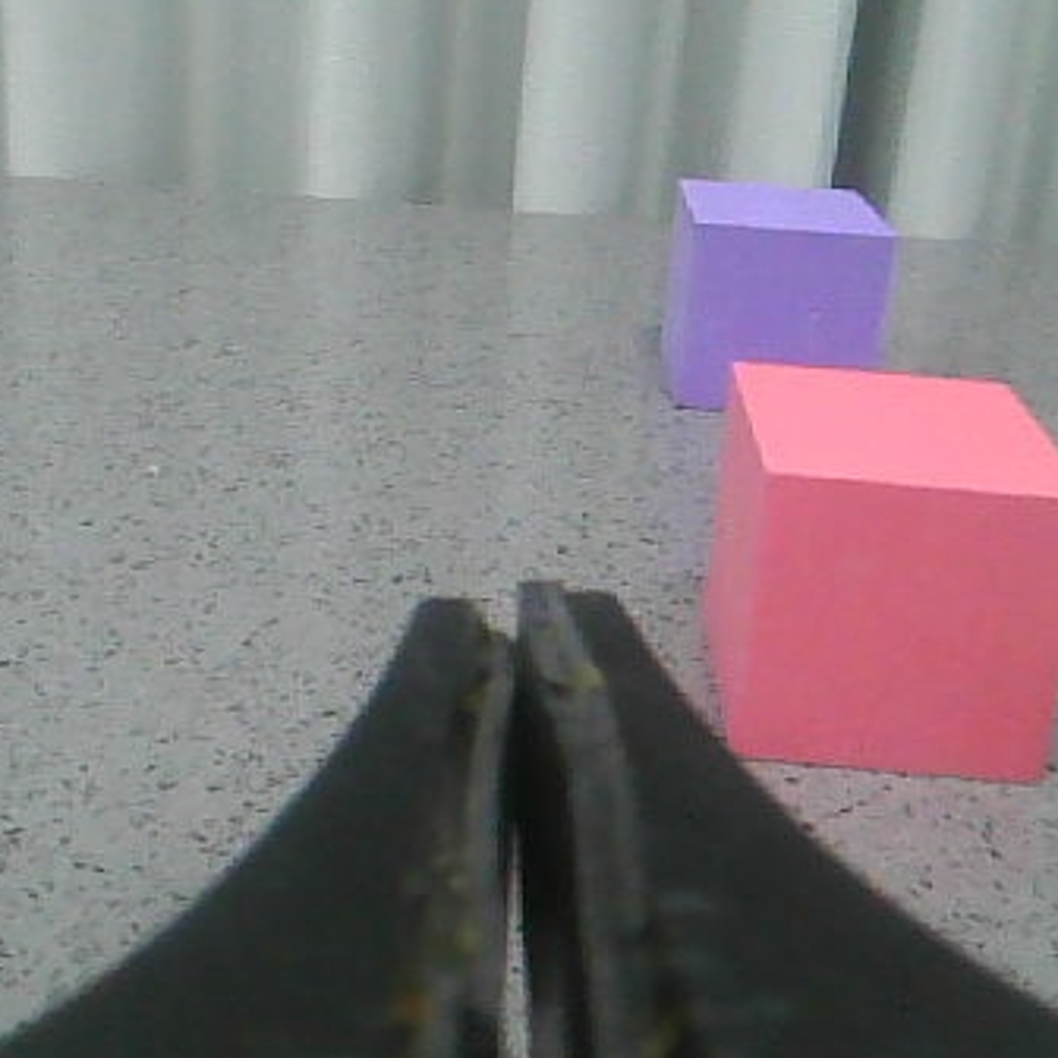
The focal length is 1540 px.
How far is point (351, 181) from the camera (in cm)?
70.4
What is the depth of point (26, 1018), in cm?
22.3
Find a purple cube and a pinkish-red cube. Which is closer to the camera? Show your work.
Purple cube: pixel (776, 266), depth: about 46.5 cm
Pinkish-red cube: pixel (902, 511), depth: about 28.1 cm
Depths: 28.1 < 46.5
Answer: pinkish-red cube
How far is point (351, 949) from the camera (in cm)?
7.0
